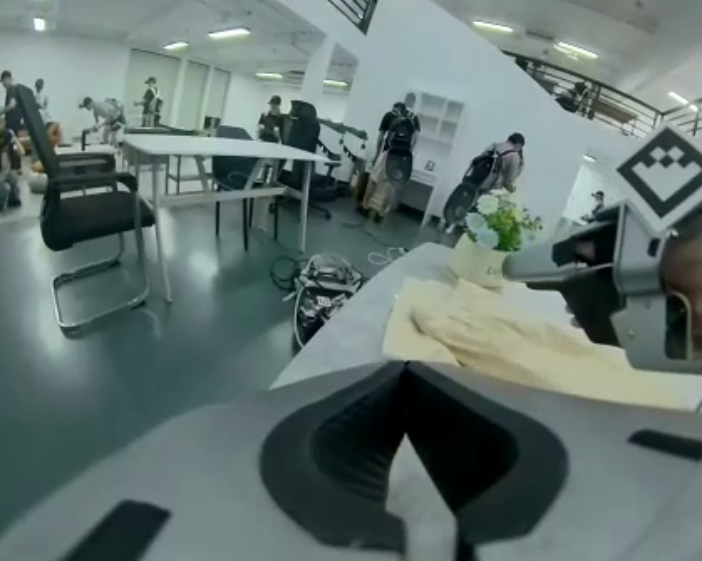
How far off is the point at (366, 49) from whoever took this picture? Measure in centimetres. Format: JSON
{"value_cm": 325.0}
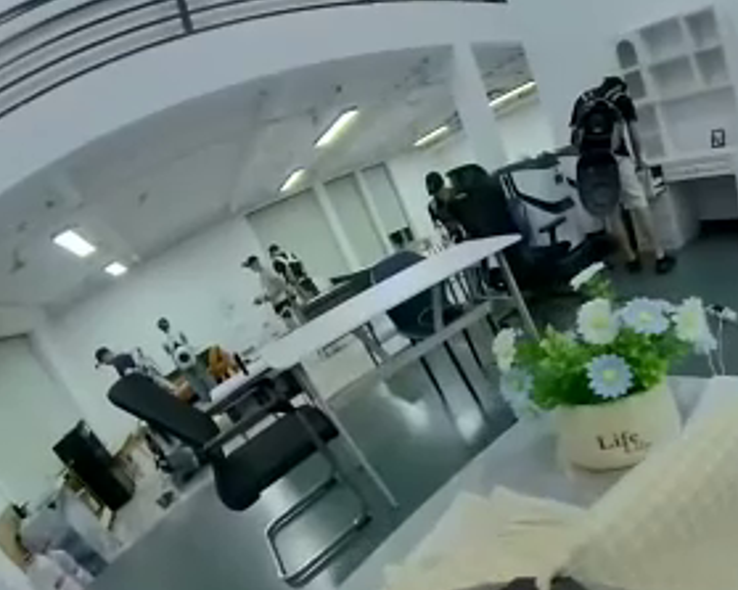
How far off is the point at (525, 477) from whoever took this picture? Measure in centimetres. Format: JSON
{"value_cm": 37.6}
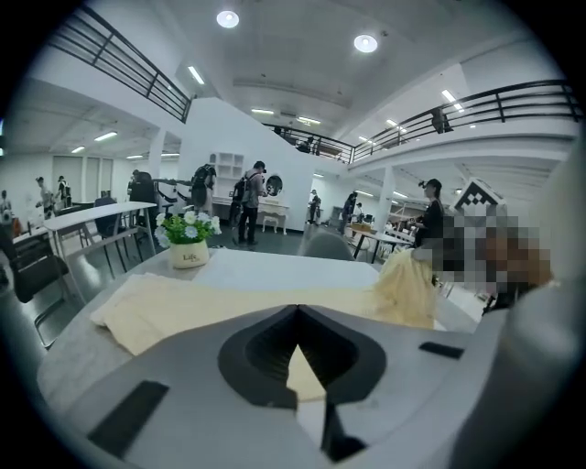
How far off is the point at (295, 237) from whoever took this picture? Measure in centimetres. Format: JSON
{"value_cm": 363.3}
